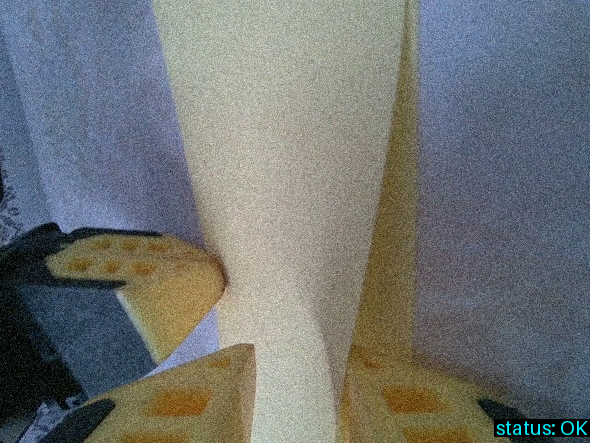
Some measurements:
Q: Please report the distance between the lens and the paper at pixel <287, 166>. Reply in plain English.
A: That's 10.8 centimetres.
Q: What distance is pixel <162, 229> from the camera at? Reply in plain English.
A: About 19.9 centimetres from the camera.
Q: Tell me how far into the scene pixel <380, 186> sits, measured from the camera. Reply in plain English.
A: 8.5 centimetres.
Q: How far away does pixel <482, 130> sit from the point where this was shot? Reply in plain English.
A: Around 6.5 centimetres.
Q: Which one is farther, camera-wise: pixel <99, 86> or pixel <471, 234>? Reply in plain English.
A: Probably pixel <99, 86>.
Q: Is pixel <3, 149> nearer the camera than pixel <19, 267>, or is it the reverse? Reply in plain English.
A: Looks like pixel <19, 267>.
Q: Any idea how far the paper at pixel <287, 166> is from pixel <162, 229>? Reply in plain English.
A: About 11.7 centimetres, straight-line.
